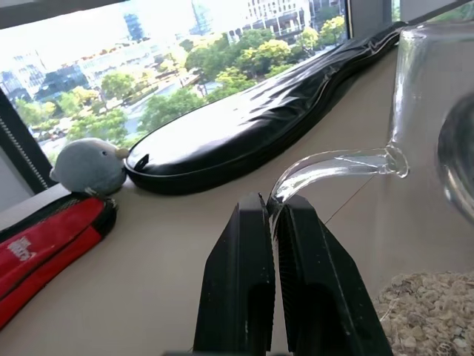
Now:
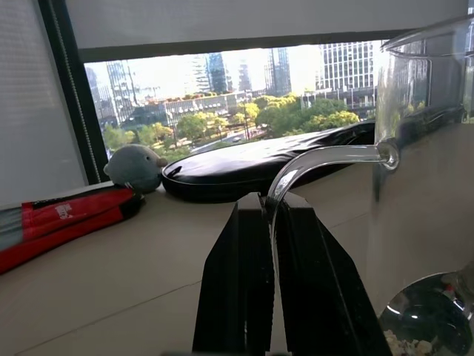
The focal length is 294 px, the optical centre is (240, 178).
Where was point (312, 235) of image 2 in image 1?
on the gripper
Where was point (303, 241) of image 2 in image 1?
on the gripper
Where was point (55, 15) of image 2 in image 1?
out of view
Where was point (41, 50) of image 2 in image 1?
out of view
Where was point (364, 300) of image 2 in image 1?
on the gripper
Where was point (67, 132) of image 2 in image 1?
out of view
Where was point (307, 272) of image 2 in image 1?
on the gripper
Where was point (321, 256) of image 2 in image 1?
on the gripper
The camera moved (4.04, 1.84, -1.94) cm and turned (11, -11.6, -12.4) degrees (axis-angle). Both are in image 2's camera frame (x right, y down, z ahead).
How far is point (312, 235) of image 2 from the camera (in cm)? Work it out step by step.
Match in image 1: it moves with the camera, so can't triangulate
Estimated depth ~ 7.1 cm
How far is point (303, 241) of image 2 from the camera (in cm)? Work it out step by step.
Match in image 1: it moves with the camera, so can't triangulate
Estimated depth ~ 6.9 cm
